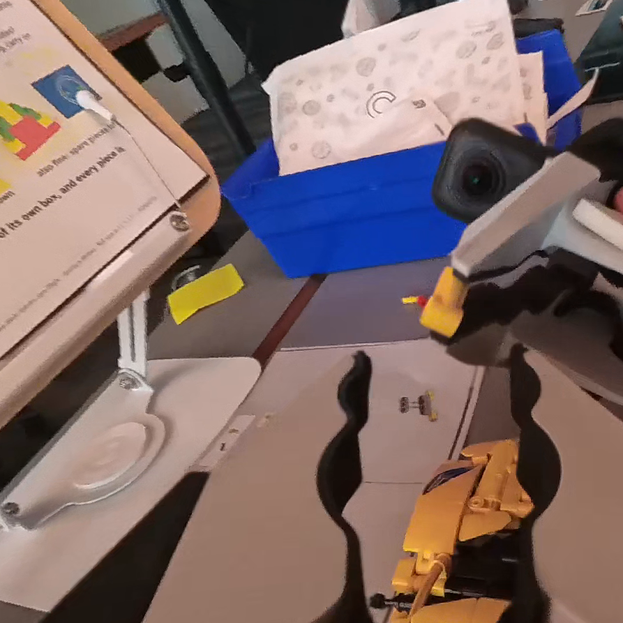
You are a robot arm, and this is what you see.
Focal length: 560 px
Operator: I'd like to know the distance between the spot at pixel (118,596) and the spot at pixel (410,37). [inches]
Robot: 22.8in
Operator: Given the spot at pixel (220,132) and the spot at pixel (410,37), return the one farther from the camera.
Robot: the spot at pixel (220,132)
Operator: Could you work out the distance between the spot at pixel (477,452) and the spot at pixel (288,189)? [inches]
Robot: 12.4in
Operator: Tell me the distance from the viewpoint to the spot at pixel (118,596). [inches]
Robot: 3.0in
Operator: Is the spot at pixel (288,189) less than 10in out from the lens?
Robot: no
